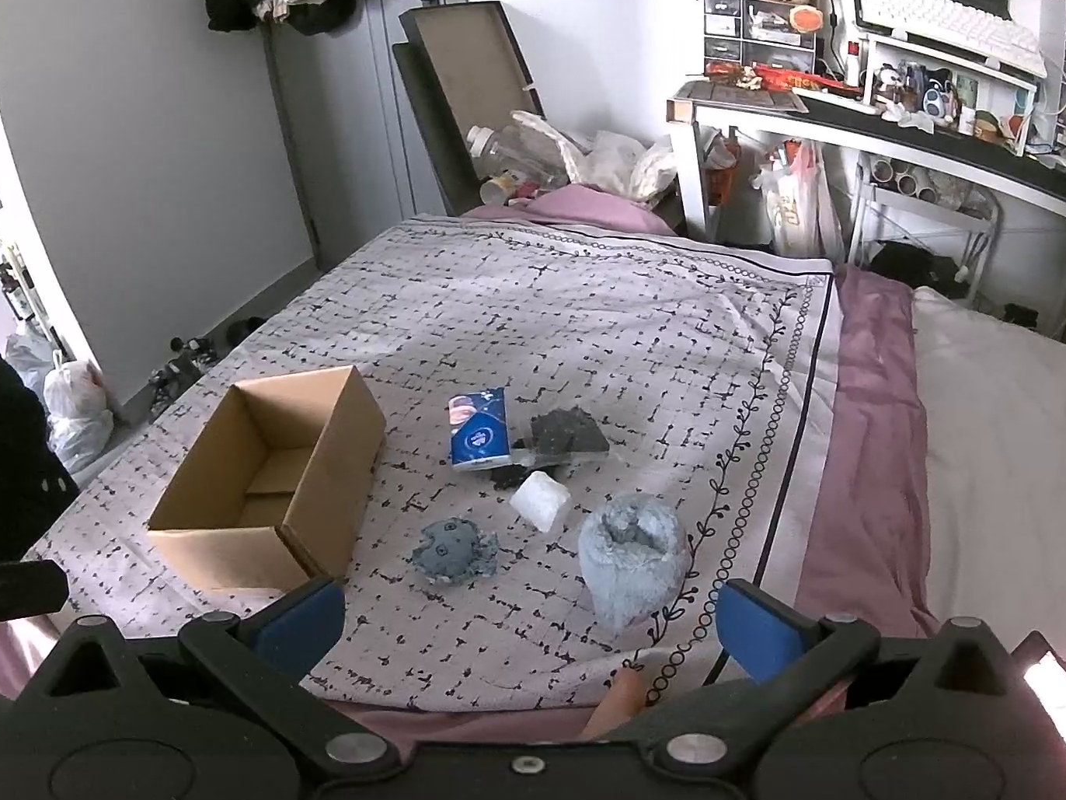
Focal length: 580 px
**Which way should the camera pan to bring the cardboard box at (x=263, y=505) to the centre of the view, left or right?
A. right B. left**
B. left

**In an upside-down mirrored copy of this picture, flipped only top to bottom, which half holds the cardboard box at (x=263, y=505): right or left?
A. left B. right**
A. left

